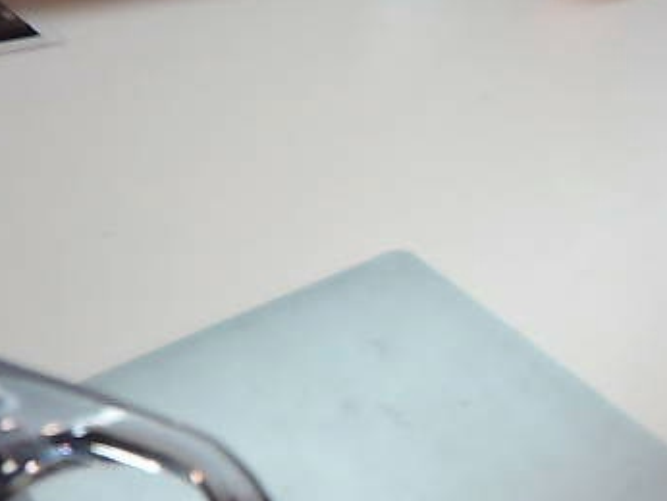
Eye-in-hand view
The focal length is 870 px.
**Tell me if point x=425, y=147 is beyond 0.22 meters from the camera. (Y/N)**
Y

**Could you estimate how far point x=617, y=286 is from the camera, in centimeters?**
41.4

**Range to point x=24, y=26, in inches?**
23.2

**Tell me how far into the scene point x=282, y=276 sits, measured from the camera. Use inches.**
15.6

